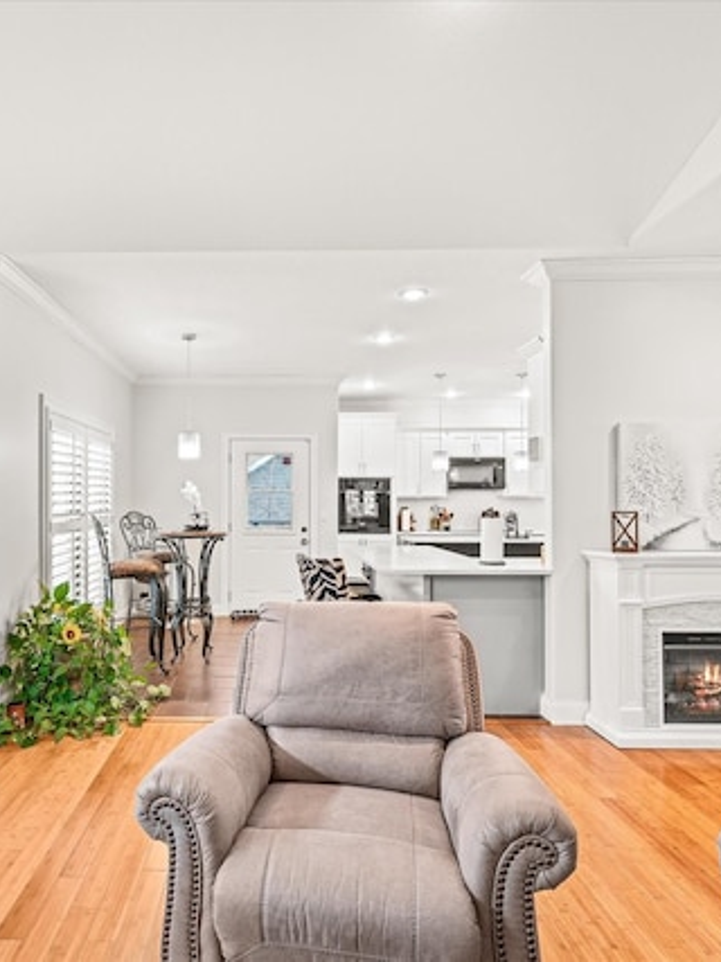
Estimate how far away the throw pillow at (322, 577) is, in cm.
429.7
